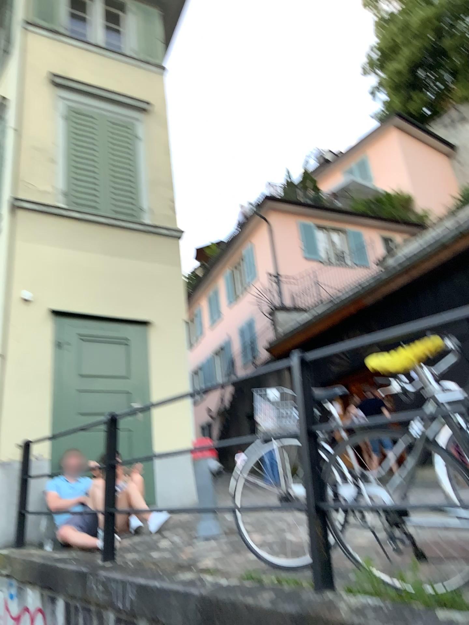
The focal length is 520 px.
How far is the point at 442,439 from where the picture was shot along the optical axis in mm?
1886

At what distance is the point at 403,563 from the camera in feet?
8.74

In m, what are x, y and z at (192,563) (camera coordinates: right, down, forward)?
(-0.28, 1.77, 3.57)

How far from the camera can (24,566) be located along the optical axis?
377 centimetres

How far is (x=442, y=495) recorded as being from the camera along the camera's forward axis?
8.61 ft

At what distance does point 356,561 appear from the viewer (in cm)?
210

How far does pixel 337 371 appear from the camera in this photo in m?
2.21

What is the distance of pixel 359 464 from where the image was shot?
253 cm

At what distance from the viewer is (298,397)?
2.87 metres

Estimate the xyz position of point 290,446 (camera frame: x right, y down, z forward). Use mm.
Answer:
(328, 806, 2977)

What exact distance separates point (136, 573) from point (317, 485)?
3.52 feet

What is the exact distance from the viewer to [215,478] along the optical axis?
4016 mm

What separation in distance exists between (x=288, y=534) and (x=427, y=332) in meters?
2.39

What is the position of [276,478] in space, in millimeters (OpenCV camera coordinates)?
(243, 986, 2971)

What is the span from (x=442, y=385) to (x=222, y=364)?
1.21m
